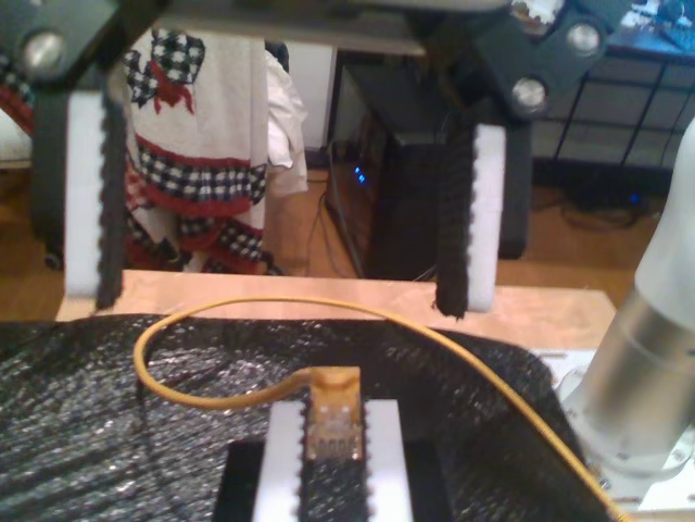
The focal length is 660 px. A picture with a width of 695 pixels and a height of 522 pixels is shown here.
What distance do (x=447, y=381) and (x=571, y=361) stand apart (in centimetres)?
21.1

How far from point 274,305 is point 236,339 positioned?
161 mm

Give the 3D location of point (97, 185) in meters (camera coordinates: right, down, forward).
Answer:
(-0.046, -0.015, 0.122)

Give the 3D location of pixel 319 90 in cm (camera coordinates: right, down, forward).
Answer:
(-9.6, -57.8, 219.4)

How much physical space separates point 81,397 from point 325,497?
18.1cm

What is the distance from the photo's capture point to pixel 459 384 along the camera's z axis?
1.716 feet

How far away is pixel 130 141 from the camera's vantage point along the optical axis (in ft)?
3.433

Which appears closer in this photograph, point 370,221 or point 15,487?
point 15,487

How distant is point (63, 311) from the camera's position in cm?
64.9

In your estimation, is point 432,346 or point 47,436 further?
point 432,346

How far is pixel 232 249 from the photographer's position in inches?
51.68

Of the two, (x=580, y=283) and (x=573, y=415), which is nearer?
(x=573, y=415)

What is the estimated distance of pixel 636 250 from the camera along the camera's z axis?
2.391 metres

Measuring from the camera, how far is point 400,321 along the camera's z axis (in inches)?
22.39

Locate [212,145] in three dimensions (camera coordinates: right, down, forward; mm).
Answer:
(-222, -196, 1078)

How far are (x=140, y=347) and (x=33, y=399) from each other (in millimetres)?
79

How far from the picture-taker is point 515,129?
0.460 feet

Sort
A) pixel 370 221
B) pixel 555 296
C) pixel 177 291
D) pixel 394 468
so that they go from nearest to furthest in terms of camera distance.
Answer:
pixel 394 468
pixel 177 291
pixel 555 296
pixel 370 221

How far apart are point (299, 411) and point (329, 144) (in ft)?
7.215

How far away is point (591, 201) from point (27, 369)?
2.466 meters

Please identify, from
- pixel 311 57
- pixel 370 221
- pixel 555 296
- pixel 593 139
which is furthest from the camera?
pixel 593 139

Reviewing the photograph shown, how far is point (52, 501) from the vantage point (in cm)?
40.2

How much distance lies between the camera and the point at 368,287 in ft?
2.399
